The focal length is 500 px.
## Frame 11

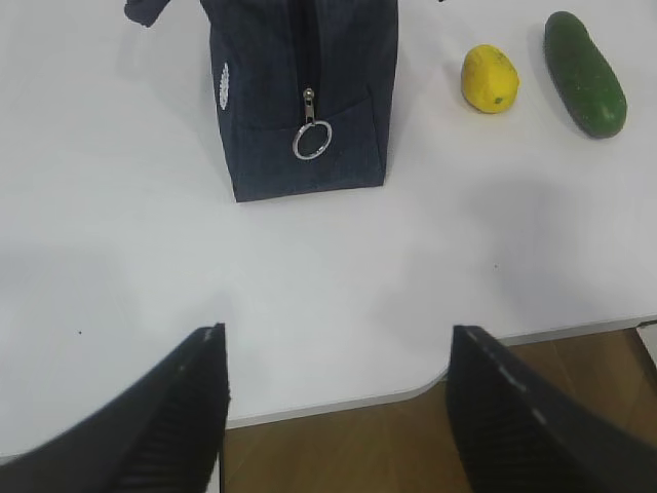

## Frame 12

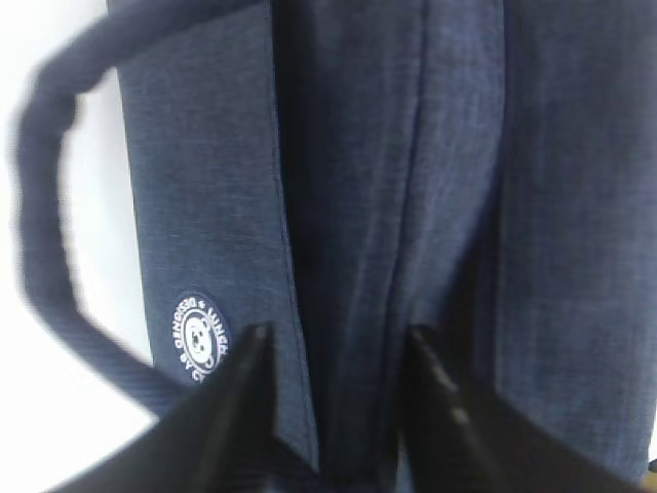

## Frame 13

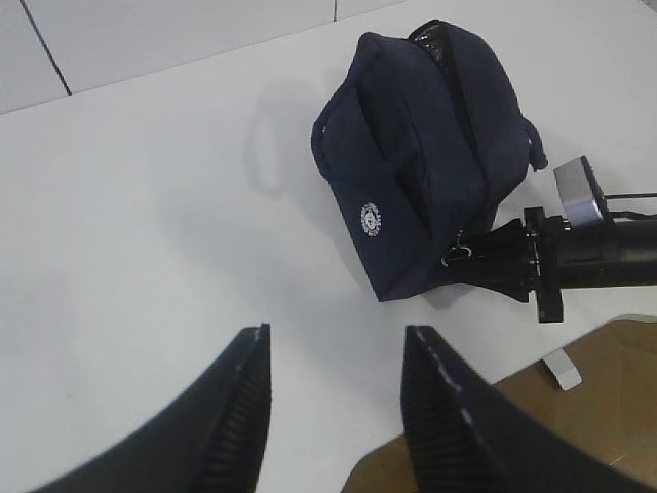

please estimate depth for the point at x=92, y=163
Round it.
65 cm

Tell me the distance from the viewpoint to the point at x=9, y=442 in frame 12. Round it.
26 cm

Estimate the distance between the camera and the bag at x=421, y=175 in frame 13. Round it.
44 cm

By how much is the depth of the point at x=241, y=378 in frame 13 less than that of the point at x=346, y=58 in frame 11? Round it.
25 cm

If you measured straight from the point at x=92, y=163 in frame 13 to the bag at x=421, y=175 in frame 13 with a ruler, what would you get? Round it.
44 cm

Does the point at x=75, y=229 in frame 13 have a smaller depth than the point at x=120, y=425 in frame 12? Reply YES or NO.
NO

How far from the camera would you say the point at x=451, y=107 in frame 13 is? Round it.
44 cm

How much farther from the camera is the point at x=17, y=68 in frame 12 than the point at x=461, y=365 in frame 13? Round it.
15 cm

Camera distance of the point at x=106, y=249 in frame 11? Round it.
41 cm

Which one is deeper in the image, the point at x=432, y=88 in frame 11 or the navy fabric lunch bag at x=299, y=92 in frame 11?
the point at x=432, y=88 in frame 11

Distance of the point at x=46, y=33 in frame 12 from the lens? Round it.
24 cm

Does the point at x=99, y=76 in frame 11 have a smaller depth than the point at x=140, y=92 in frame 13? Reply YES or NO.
YES

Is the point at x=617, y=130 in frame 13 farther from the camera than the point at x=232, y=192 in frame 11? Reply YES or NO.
YES

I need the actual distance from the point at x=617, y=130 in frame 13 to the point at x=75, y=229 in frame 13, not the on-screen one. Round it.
71 cm

